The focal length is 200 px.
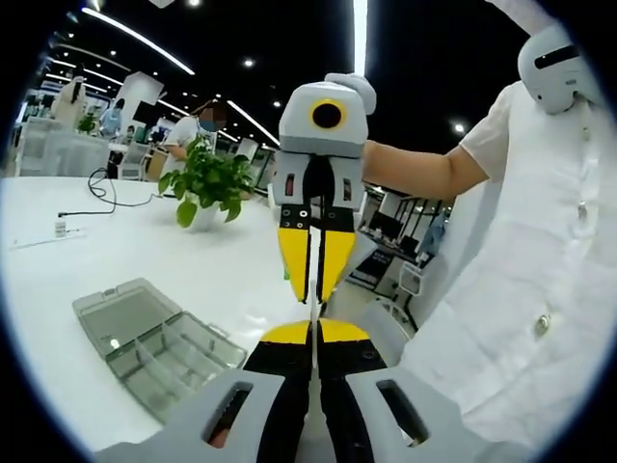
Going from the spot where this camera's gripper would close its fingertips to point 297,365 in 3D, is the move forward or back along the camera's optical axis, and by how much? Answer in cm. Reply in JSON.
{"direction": "back", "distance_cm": 5.0}

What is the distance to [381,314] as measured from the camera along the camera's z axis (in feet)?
0.950

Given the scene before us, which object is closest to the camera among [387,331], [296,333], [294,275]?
[296,333]

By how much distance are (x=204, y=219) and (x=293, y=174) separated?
0.611 m

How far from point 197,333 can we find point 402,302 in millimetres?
2939

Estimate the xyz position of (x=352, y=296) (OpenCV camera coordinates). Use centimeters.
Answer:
(50.9, 85.3, 250.9)

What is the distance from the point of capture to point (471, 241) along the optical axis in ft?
5.919

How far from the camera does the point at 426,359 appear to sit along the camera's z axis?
0.470 ft

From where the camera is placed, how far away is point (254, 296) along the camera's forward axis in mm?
452

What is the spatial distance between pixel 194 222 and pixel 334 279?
0.648 meters

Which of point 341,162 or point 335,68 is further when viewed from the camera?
point 335,68

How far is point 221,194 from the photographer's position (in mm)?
628

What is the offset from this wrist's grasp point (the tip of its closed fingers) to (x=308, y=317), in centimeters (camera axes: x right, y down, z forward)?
(-1.6, 15.0, 34.0)

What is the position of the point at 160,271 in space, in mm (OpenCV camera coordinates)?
(-336, 90, 349)

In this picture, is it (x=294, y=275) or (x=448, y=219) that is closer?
(x=294, y=275)

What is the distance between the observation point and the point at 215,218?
893 millimetres

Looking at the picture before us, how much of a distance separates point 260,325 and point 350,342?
33.5 centimetres

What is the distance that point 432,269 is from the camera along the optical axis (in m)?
2.331

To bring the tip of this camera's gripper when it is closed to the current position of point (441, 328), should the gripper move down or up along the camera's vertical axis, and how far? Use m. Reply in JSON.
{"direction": "down", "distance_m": 0.039}

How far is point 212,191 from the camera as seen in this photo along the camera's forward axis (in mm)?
610

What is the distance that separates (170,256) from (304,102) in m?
0.490

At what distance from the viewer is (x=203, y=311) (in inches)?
12.61

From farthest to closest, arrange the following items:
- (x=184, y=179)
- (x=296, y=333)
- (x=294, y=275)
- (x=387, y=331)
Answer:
1. (x=184, y=179)
2. (x=387, y=331)
3. (x=294, y=275)
4. (x=296, y=333)

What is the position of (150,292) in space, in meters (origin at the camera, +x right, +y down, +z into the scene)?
(-0.273, 0.104, 0.250)

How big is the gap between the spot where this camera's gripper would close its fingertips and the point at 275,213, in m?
0.084

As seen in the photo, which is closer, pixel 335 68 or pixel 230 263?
pixel 230 263

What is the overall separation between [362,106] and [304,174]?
77 millimetres
